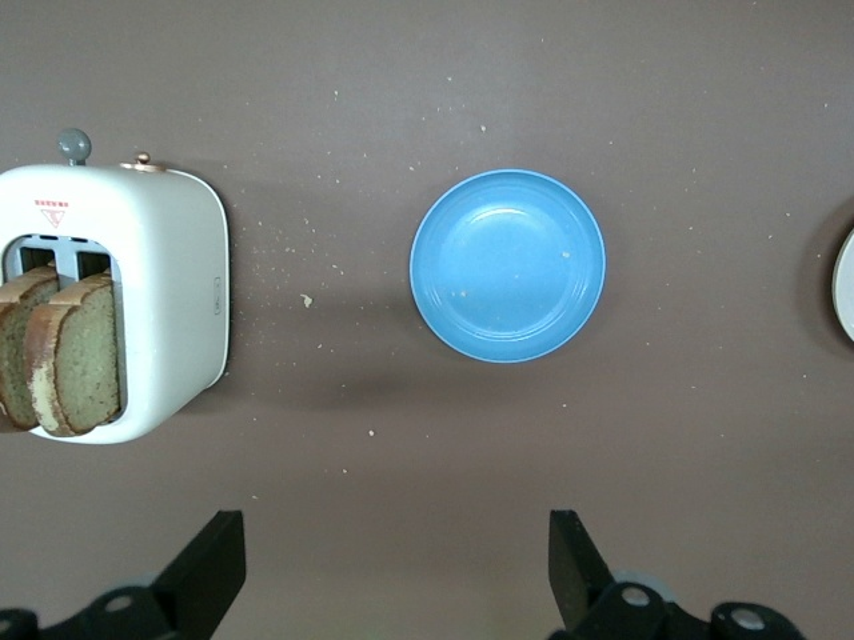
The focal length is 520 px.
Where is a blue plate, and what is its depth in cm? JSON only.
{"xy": [507, 264], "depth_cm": 54.2}
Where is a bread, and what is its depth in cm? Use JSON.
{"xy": [60, 350], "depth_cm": 33.6}
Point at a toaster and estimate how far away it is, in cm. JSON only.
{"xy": [127, 300], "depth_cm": 38.9}
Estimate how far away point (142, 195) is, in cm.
39.3
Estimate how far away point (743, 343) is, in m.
0.573
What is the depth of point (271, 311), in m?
0.558
